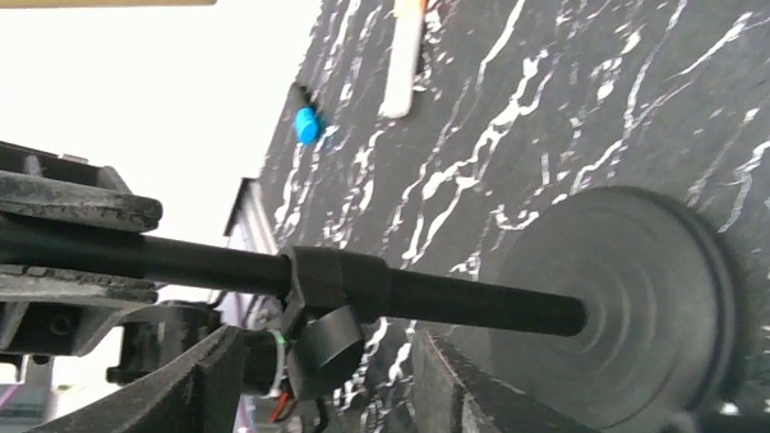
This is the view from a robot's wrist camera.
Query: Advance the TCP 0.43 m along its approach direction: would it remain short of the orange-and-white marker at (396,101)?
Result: No
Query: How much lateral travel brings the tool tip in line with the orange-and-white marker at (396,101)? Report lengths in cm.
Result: Right: 4.2 cm
